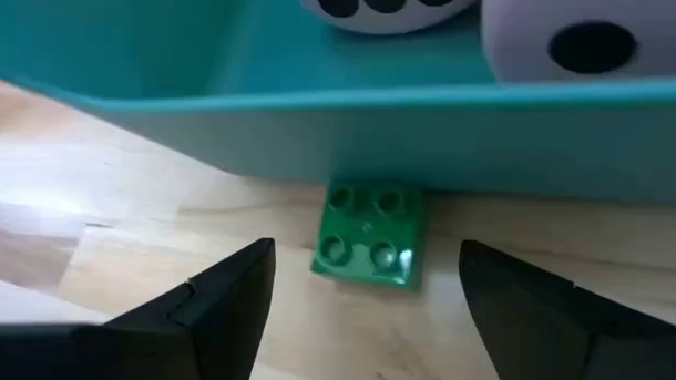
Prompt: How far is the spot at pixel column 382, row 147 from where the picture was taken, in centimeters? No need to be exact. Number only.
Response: 8

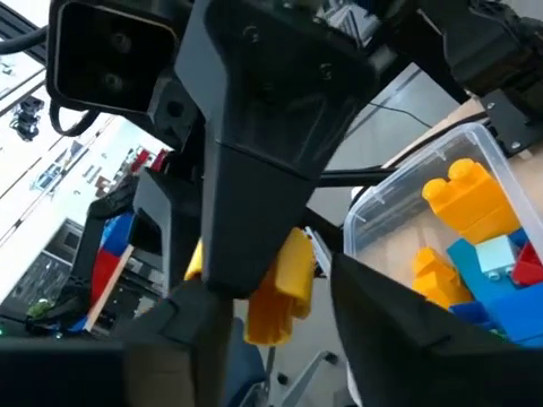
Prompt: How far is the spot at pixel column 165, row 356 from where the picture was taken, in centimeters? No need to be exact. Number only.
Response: 5

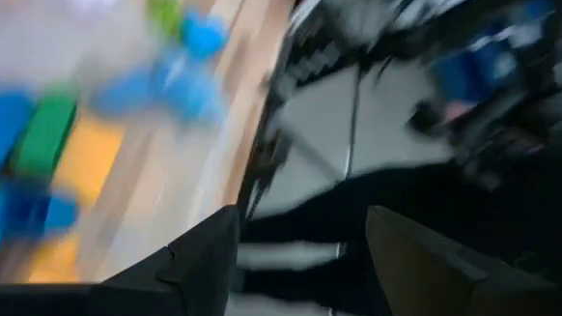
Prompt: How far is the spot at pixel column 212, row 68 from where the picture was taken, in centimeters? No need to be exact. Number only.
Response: 44

